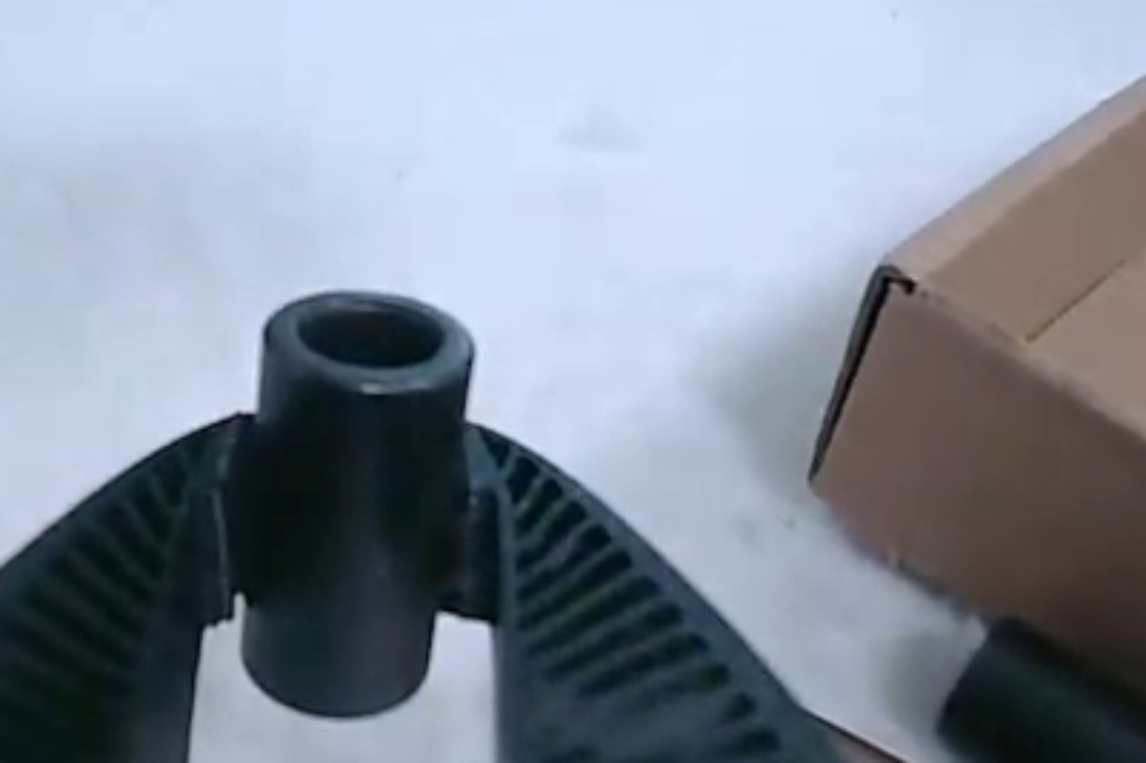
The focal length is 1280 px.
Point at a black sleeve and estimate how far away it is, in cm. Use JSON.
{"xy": [355, 498], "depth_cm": 11.8}
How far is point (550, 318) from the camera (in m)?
0.252
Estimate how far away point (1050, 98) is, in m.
0.331
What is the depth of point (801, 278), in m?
0.264
